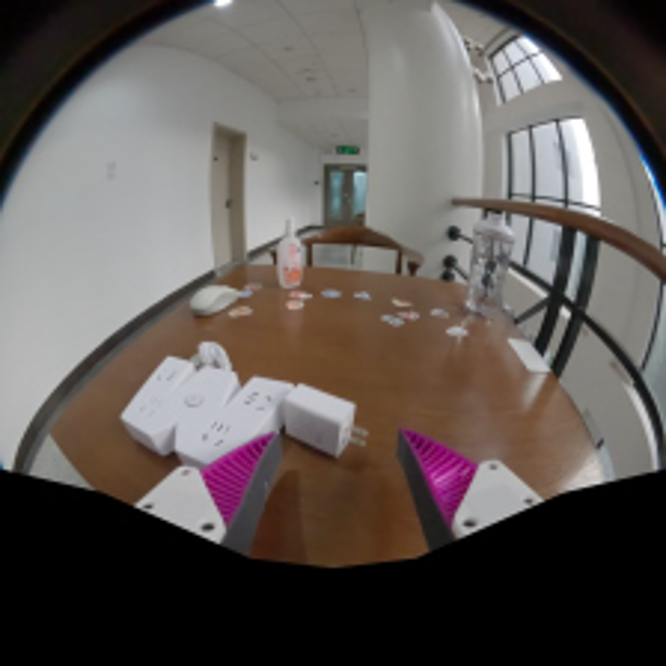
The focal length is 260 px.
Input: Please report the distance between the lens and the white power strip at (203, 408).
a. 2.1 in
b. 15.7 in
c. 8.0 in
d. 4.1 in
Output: c.
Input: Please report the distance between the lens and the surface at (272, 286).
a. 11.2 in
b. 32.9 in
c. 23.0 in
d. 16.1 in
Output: c.
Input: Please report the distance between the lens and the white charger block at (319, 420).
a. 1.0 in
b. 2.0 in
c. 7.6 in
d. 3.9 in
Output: c.
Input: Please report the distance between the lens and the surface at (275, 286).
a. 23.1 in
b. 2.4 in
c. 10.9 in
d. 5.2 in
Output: a.
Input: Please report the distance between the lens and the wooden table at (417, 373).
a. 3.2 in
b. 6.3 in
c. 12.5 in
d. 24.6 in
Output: c.
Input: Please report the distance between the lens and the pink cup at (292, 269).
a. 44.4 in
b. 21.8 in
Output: b.
